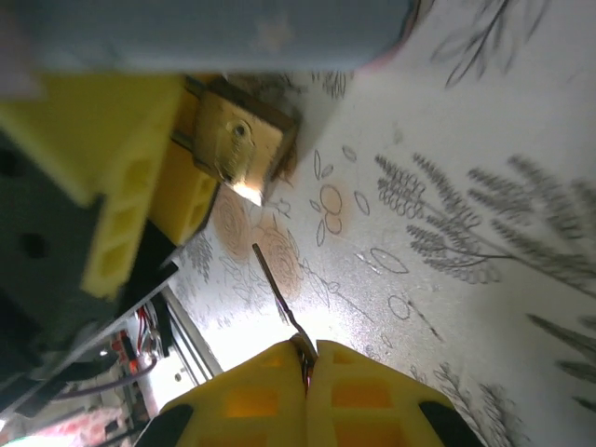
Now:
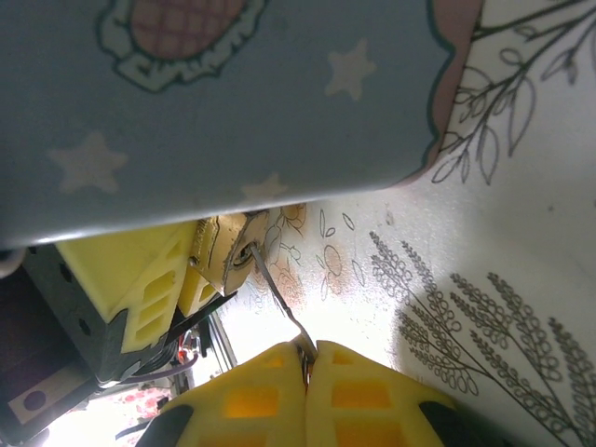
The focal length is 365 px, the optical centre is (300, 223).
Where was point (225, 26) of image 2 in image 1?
moved
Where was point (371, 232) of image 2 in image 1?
[376, 157]
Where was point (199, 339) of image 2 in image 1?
[160, 338]
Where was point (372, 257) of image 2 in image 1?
[379, 182]
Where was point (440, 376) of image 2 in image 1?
[458, 277]
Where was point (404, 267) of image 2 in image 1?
[416, 181]
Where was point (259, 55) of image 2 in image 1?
out of view
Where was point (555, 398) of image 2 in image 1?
[579, 254]
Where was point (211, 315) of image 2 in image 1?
[173, 309]
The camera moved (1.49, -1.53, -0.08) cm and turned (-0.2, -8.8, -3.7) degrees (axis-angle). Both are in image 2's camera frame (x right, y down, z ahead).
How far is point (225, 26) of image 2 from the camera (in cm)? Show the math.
Same point in image 1: it moved, so can't triangulate
Estimated depth ≈ 3.5 cm
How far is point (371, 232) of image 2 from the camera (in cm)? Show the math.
Same point in image 1: (376, 157)
Lens distortion: small
With the camera's turn undone = (376, 157) rotated by (0.2, 8.8, 3.7) degrees = (441, 160)
Parallax in y = 160 − 232 = -72 px
Pixels from centre = 160 − 223 = -63 px
Depth = (focal length × move down − pixels from centre × move ahead) / parallax = (365 × (-1.53) − (-63) × (-0.08)) / (-72) = (-558.45 − 5.04) / (-72) = -563.49 / (-72) = 7.8 cm
